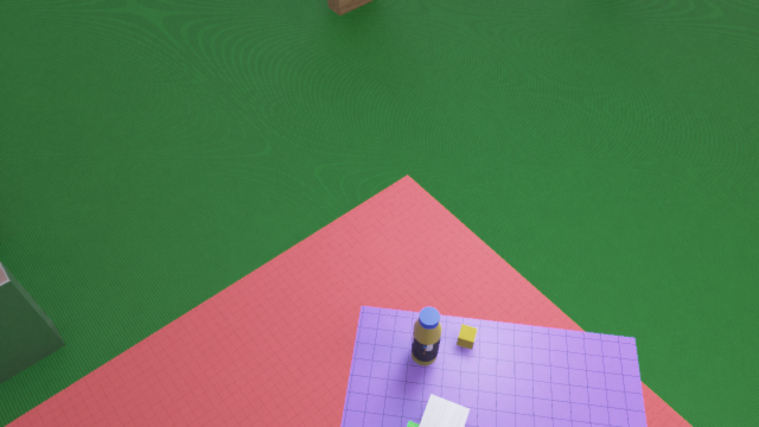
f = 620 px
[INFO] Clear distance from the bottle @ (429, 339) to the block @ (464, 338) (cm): 3.2 centimeters
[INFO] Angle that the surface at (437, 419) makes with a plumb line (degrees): 90 deg
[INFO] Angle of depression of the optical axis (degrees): 52 deg
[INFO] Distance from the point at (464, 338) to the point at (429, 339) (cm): 9.2 centimeters
